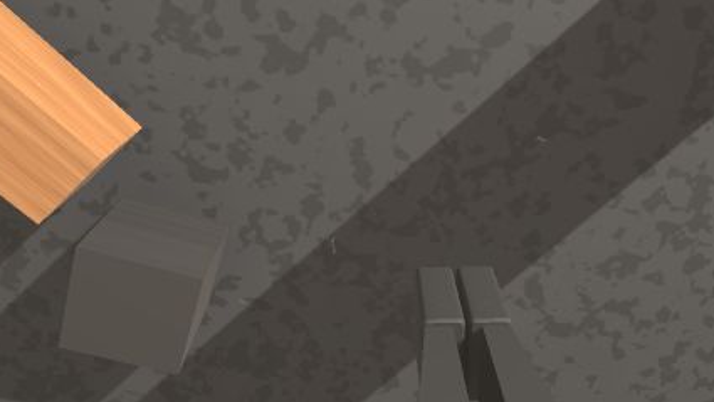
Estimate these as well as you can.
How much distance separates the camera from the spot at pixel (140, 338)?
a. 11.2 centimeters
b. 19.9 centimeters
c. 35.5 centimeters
b.
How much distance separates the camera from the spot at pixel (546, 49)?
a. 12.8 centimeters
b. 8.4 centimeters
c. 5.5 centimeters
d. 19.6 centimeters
d.
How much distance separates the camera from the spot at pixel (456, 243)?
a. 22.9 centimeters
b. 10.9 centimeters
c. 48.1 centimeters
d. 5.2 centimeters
a.
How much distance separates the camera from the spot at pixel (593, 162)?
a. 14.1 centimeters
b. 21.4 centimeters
b.
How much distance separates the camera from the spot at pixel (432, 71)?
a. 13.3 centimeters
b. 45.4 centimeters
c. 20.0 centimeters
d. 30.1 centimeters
c.
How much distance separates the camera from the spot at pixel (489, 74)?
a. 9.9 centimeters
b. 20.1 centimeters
b.
